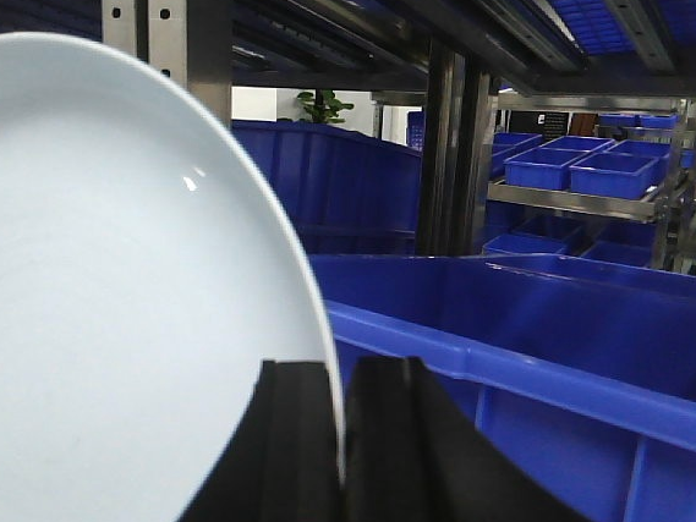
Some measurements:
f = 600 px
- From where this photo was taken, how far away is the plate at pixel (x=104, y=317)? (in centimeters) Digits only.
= 16.3
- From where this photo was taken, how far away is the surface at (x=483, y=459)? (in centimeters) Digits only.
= 8.3
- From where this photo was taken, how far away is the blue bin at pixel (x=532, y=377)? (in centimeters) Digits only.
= 27.0
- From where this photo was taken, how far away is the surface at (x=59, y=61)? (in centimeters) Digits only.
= 15.1
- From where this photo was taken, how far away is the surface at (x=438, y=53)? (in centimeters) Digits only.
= 91.3
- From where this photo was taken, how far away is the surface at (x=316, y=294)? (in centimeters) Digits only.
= 13.4
